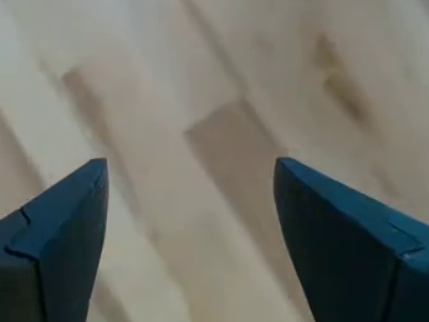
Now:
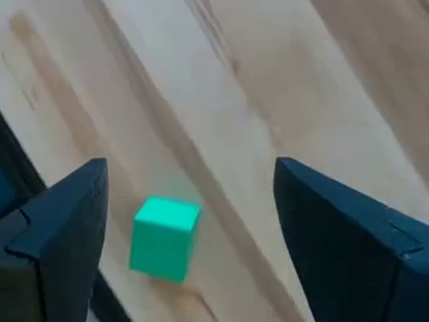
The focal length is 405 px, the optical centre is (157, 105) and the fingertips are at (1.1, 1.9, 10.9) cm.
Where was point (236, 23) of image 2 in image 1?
[155, 201]
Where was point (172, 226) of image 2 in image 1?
out of view
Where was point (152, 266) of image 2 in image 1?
out of view
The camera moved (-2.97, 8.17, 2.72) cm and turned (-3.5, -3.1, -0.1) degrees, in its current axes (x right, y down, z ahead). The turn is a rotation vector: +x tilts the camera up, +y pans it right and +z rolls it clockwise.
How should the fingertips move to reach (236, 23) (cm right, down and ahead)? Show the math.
Same point in image 1: (155, 201)
Lens distortion: small
Corrected for the turn = (155, 201) rotated by (3.5, 3.1, 0.1) degrees = (177, 175)
Shift in y = 175 - 23 = 152 px
Pixels from centre = 175 - 105 = 70 px
Depth = (focal length * move down - pixels from centre * move ahead) / shift = (405 * 8.17 - 70 * 2.72) / 152 = (3308.85 - 190.4) / 152 = 3118.45 / 152 = 20.5 cm
Right of the camera = (x - centre x) * depth / focal length = (236 - 157) * 20.5 / 405 = 4.0 cm
Down from the camera = (y - centre y) * depth / focal length = (23 - 105) * 20.5 / 405 = -4.2 cm
Offset = (right, down, depth) - fingertips = (4.0, -4.2, 20.5) - (1.1, 1.9, 10.9) = (2.9, -6.1, 9.6) cm
Would closing now pinch that exact spot? no
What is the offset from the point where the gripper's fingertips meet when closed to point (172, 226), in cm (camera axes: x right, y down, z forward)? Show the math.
Same point in image 1: out of view, so can't triangulate
Depth ~ 20.0 cm
Right of the camera = (x - centre x) * depth / focal length = (172 - 157) * 20.0 / 405 = 0.7 cm
Down from the camera = (y - centre y) * depth / focal length = (226 - 105) * 20.0 / 405 = 6.0 cm
Offset = (right, down, depth) - fingertips = (0.7, 6.0, 20.0) - (1.1, 1.9, 10.9) = (-0.4, 4.1, 9.1) cm
Would closing now pinch that exact spot? no
